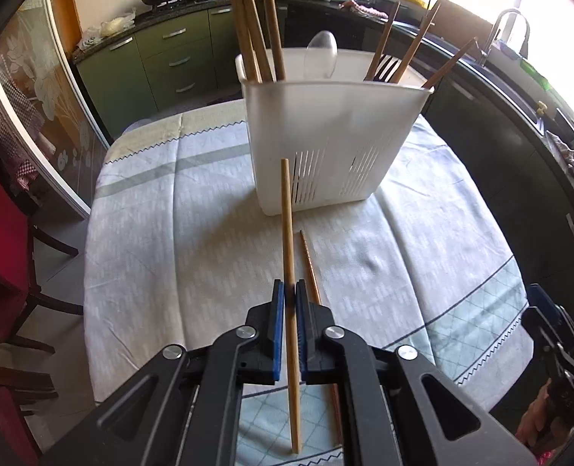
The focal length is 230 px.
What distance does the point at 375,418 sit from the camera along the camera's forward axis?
0.042 m

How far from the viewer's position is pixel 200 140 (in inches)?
12.05

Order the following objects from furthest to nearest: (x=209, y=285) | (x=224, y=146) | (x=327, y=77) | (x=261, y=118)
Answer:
(x=224, y=146)
(x=209, y=285)
(x=327, y=77)
(x=261, y=118)

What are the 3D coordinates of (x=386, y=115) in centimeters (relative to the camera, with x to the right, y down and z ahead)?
(7.3, -8.7, 14.5)

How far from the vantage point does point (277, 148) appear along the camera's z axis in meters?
0.160

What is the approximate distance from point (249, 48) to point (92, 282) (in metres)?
0.289

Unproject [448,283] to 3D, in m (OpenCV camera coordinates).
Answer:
(0.190, 0.060, 0.223)

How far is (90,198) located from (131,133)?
27.82 inches

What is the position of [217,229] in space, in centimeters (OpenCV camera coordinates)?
(-7.4, -0.4, 24.3)

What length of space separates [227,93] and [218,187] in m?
1.645

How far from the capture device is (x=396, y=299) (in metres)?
0.215

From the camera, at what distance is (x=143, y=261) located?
223 mm

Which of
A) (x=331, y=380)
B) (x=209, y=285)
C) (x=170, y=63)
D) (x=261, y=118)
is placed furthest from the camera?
(x=170, y=63)

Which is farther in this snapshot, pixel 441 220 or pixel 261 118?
pixel 441 220

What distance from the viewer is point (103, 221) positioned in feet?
0.793

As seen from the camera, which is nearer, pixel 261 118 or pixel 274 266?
pixel 261 118

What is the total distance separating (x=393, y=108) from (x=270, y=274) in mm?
181

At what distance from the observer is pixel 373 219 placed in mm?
256

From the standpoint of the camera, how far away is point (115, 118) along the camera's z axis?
1.120 meters

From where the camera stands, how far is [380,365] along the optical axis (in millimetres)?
69

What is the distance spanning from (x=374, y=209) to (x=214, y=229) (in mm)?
184

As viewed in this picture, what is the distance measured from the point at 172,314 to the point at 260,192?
0.148 m

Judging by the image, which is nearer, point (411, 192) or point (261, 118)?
point (261, 118)
